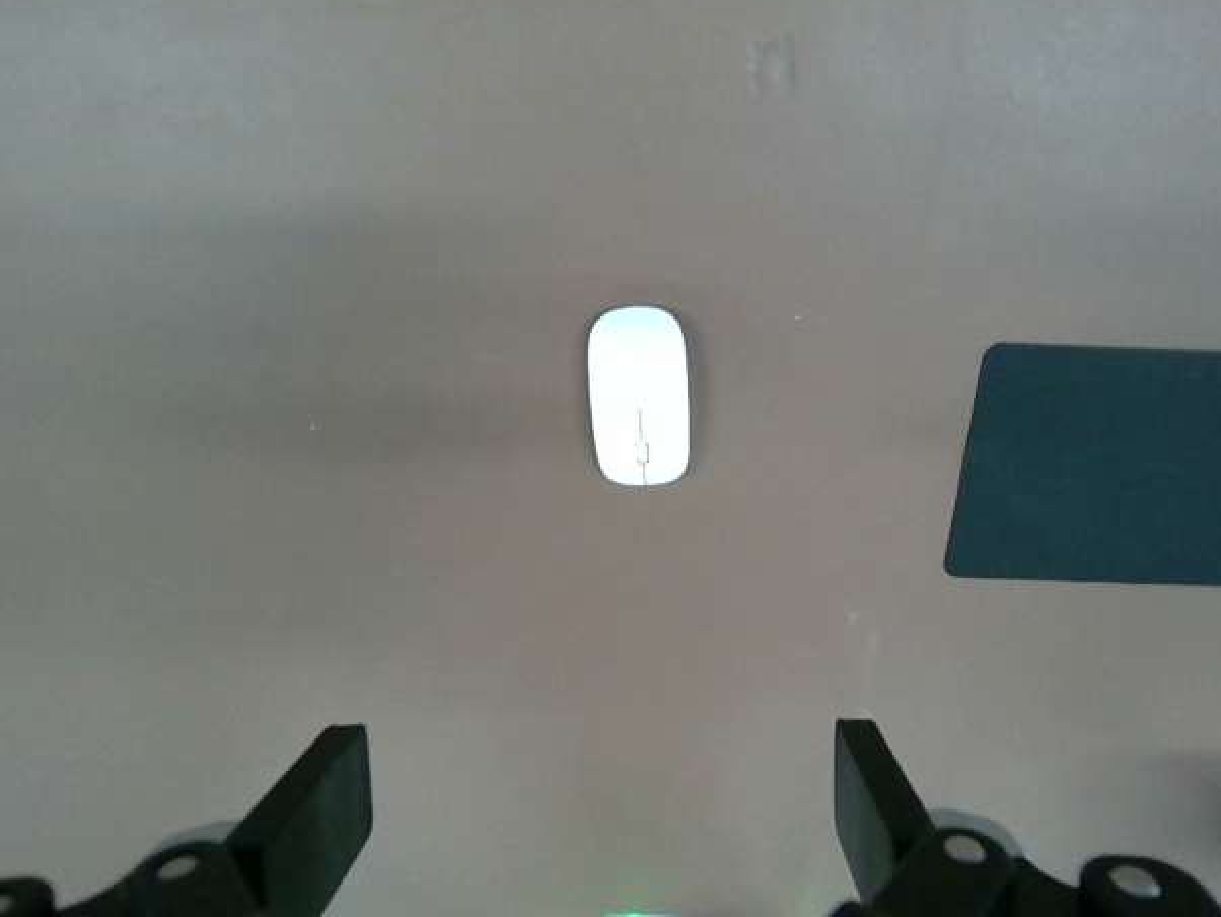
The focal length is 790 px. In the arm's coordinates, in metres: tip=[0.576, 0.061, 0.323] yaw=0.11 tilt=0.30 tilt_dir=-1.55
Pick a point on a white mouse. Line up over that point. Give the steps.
White mouse: at (637, 339)
Spot straight below the gripper: (650, 342)
Offset right in the image ≈ -0.007 m
Offset up in the image ≈ 0.002 m
Image right, in the arm's axes = (cos(yaw), sin(yaw)) = (cos(0.11), sin(0.11)) = (0.994, 0.110)
Image up, in the arm's axes = (-sin(yaw), cos(yaw)) = (-0.110, 0.994)
Move = offset right × image right + offset up × image up = -0.007 × (0.994, 0.110) + 0.002 × (-0.110, 0.994) = (-0.007, 0.001) m
New position = tip + move = (0.576, 0.061) + (-0.007, 0.001) = (0.569, 0.062) m
Distance to move = √((-0.007)² + 0.001²) = 0.007 m
Lined up to begin with (within 0.02 m)? 0.007 < 0.02, so yes
